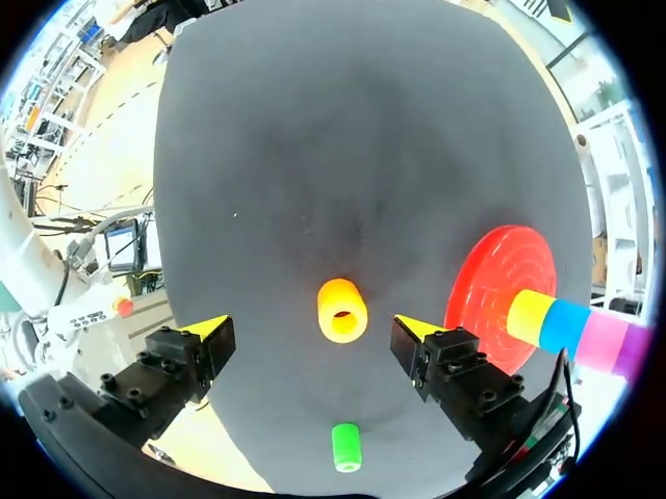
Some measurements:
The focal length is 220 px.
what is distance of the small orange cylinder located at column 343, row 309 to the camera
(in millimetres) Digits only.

111

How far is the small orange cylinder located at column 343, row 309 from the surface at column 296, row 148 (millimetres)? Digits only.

129

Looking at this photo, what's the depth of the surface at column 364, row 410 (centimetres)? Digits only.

16.3

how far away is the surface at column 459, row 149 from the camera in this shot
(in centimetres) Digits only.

16.0

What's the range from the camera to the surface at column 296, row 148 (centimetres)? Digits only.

16.7

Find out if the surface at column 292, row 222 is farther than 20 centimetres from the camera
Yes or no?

no

